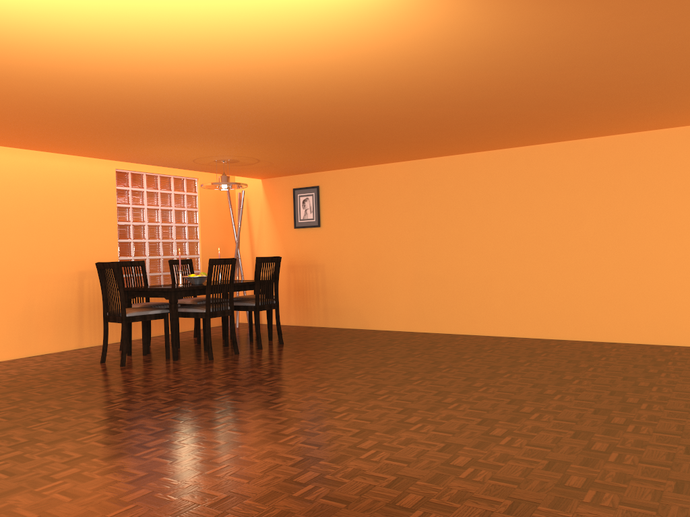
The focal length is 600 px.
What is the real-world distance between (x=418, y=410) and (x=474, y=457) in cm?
71

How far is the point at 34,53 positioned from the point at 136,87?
1.98 ft

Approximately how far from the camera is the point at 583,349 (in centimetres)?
466

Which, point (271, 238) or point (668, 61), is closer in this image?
point (668, 61)

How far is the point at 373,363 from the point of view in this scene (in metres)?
4.37

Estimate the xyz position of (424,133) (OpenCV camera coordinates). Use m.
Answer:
(0.62, -0.96, 4.61)

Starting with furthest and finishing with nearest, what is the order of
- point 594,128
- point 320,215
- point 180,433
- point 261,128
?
point 320,215
point 594,128
point 261,128
point 180,433

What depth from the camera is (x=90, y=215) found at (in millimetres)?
5674

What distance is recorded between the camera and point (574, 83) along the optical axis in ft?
10.9

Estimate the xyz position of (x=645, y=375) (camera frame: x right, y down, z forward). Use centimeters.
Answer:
(185, 72, 369)

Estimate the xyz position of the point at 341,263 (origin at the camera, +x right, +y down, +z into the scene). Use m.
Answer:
(-0.03, 0.05, 6.45)

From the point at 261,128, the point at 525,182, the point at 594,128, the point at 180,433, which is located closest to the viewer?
the point at 180,433

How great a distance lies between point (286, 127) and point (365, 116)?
2.04ft

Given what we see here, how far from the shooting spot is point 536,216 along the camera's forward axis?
5.28m

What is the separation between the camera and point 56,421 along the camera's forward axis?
3.03 m

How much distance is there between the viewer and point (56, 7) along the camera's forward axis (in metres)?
2.12

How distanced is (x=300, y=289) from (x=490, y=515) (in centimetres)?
507

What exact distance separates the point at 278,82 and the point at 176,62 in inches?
22.4

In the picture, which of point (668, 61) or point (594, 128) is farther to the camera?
point (594, 128)

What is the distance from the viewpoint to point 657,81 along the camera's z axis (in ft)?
10.9

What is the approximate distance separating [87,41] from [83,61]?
0.91ft

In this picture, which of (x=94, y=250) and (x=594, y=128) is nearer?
(x=594, y=128)

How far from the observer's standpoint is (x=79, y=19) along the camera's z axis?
2230mm
